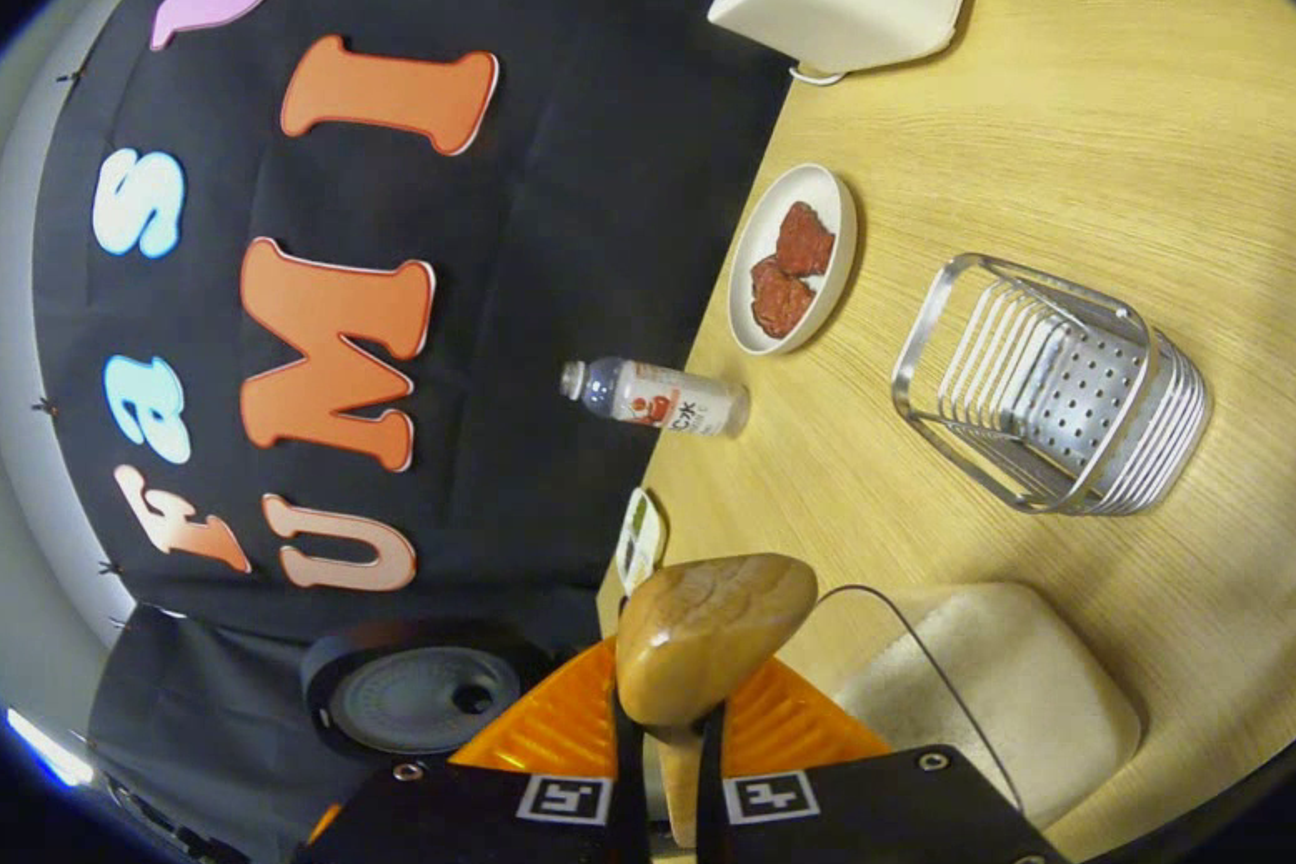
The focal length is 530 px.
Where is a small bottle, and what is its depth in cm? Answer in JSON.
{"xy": [638, 393], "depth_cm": 47.9}
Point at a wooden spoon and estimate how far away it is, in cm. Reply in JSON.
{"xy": [713, 613], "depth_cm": 8.5}
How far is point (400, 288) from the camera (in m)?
0.613
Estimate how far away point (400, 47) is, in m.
0.446
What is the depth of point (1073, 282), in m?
0.195
